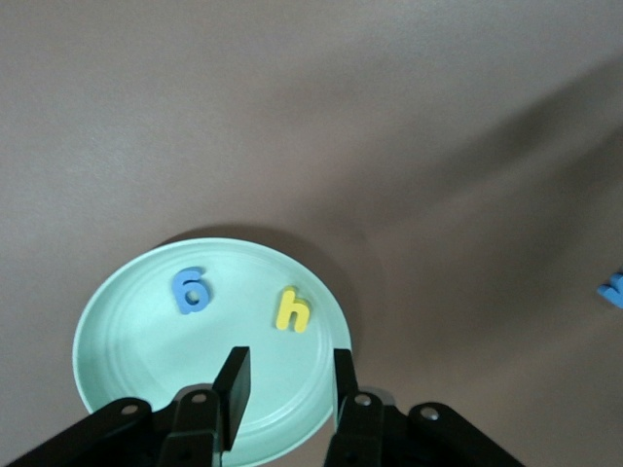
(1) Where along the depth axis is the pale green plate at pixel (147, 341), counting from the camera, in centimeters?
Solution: 29 cm or so.
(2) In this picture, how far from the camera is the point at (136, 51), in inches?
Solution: Somewhere near 9 in.
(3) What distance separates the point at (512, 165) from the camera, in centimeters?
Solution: Its depth is about 29 cm.
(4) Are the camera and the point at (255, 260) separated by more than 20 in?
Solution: no
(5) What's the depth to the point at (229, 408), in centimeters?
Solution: Its depth is about 12 cm.
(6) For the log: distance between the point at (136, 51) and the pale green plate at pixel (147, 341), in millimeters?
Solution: It comes to 206 mm.
